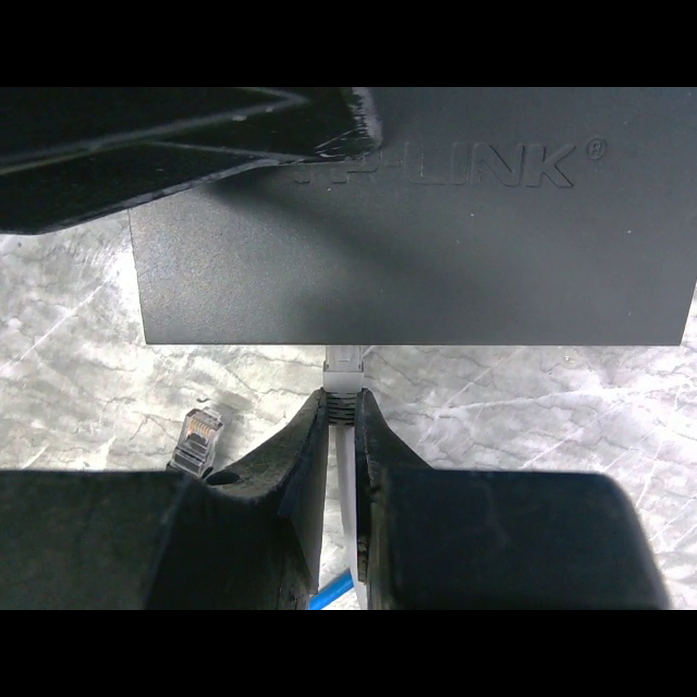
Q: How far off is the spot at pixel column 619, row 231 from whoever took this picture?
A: 0.12m.
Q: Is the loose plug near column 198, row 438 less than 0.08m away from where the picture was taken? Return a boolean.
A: False
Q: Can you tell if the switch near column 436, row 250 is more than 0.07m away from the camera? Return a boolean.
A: True
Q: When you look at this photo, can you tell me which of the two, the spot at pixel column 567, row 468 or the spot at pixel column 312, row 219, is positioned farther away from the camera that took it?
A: The spot at pixel column 567, row 468.
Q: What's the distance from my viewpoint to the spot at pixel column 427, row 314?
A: 0.12m.
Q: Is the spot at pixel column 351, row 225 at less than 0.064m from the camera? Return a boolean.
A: False
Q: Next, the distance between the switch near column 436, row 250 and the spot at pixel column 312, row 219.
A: 0.03m.
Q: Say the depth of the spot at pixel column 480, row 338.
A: 0.13m.
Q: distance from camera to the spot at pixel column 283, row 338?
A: 0.12m.
